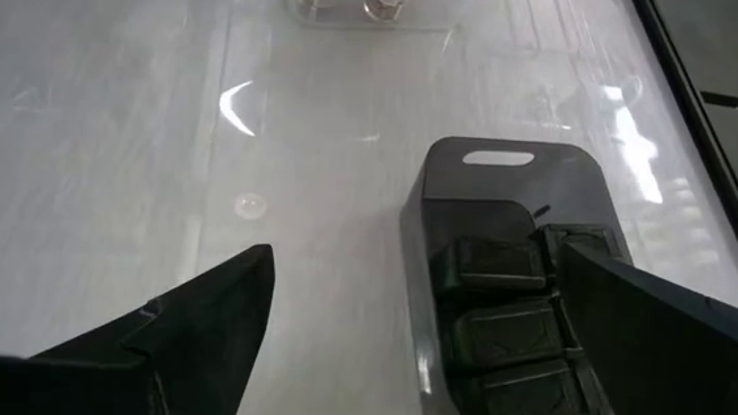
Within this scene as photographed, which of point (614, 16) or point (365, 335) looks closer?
point (365, 335)

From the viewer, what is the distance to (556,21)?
0.493 metres

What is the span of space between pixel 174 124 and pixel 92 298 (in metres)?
0.137

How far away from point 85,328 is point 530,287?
270mm

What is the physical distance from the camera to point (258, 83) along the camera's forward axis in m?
0.365

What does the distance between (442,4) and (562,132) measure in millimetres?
189

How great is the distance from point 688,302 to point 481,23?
0.452 metres

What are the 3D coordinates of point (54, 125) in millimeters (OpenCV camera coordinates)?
(-226, -59, 312)

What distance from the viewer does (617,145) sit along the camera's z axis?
1.427ft

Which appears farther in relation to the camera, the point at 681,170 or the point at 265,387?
the point at 681,170

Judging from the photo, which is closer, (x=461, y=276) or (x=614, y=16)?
(x=461, y=276)

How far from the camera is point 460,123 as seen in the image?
398 mm

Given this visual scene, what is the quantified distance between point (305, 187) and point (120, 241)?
131 millimetres

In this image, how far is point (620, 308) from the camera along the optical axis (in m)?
0.082

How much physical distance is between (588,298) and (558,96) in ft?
1.335

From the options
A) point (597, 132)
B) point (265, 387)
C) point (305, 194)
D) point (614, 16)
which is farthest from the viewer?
point (614, 16)

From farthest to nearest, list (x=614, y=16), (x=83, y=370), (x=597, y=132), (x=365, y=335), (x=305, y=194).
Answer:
(x=614, y=16) → (x=597, y=132) → (x=305, y=194) → (x=365, y=335) → (x=83, y=370)

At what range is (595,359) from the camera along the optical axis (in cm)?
9.1

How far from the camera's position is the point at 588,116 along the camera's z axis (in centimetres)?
44.2

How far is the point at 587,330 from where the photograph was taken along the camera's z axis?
0.306 feet

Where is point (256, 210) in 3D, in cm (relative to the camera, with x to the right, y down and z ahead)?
(-8.3, 0.2, 32.1)

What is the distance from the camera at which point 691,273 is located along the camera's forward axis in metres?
0.391

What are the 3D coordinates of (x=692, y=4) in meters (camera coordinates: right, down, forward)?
(1.658, -1.039, 2.080)
